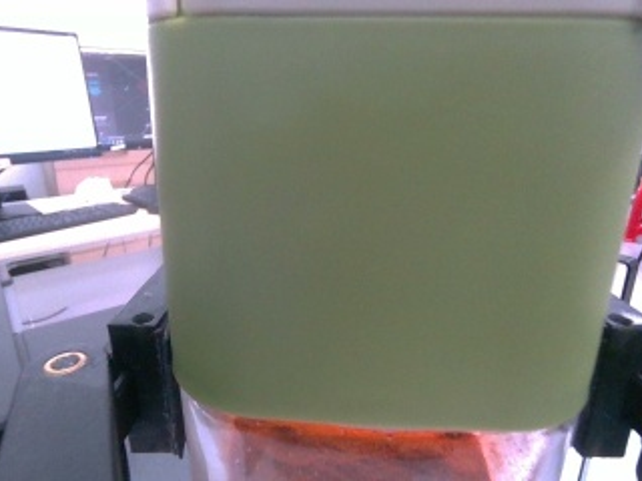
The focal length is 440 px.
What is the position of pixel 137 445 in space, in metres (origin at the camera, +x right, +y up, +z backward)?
(-0.034, -0.038, -0.080)

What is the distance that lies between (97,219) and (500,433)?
1303mm

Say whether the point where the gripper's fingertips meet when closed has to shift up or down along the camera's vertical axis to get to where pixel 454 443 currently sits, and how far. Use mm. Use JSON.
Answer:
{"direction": "down", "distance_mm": 23}

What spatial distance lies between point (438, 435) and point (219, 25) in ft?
0.21

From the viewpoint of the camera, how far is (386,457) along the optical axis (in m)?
0.07

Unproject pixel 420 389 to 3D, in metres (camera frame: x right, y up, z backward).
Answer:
(0.014, -0.021, -0.062)

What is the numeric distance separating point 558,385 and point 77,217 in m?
1.33

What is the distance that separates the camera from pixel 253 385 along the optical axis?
6.3 cm

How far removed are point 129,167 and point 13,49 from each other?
86.3cm

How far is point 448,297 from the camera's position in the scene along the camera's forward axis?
0.190 ft

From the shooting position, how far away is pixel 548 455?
6.7cm

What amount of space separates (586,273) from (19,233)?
125.8 centimetres

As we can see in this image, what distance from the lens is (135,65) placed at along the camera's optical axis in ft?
4.57

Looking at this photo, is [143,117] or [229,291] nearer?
[229,291]

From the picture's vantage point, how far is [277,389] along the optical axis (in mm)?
63

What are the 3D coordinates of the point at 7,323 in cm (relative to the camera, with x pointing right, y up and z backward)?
(-13.9, -3.7, -19.0)

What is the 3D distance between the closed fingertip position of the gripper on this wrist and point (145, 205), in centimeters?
134.3

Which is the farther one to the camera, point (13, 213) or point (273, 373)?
point (13, 213)

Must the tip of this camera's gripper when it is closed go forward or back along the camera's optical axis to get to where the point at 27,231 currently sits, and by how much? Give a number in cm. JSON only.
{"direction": "forward", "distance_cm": 94.8}

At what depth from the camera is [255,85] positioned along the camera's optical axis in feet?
0.17

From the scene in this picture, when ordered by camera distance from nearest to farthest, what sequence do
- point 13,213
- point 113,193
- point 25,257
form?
1. point 25,257
2. point 13,213
3. point 113,193

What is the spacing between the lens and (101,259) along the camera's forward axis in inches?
61.18

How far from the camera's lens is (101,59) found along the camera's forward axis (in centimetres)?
132.9

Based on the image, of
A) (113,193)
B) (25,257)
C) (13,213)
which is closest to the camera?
(25,257)

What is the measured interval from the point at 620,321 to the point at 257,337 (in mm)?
62

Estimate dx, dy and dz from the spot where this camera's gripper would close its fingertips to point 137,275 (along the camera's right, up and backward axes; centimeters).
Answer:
(-63.8, -11.3, -136.9)
